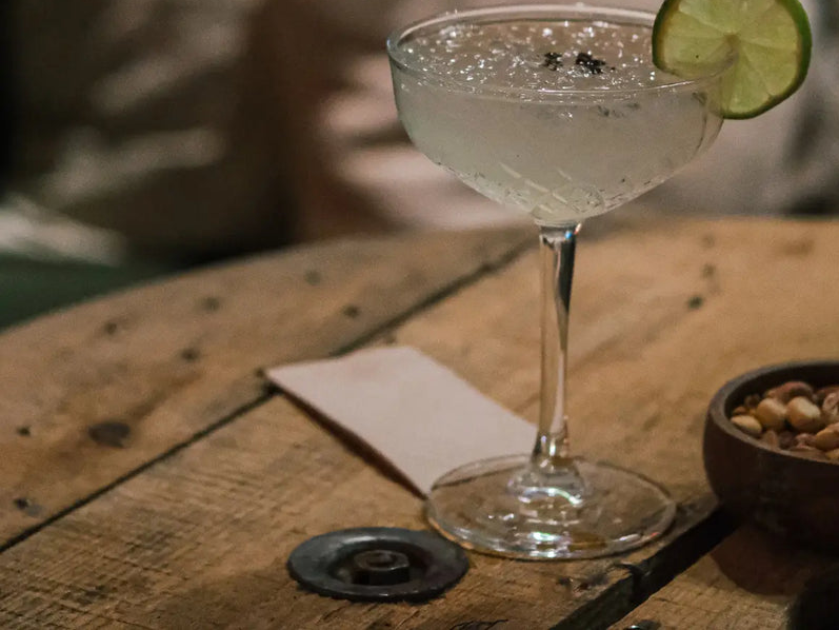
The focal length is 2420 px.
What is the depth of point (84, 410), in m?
0.88
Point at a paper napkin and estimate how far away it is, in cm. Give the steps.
Position in the image: (406, 410)
Edges: (270, 368), (530, 449)
Size in pixels = sqrt((530 - 270)^2 + (449 - 368)^2) = 272 px
Actual size ≈ 9.8 cm
Distance = focal length * actual size / size in pixels = 2420 * 9.8 / 272 = 87.2 cm
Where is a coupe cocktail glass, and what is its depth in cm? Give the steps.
Position in the image: (560, 173)
Edges: (546, 11), (556, 557)
Size in pixels = sqrt((556 - 546)^2 + (557 - 11)^2) = 546 px
Actual size ≈ 18.1 cm
Distance = focal length * actual size / size in pixels = 2420 * 18.1 / 546 = 80.2 cm
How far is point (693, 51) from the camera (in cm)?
79.7
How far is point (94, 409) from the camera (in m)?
0.88
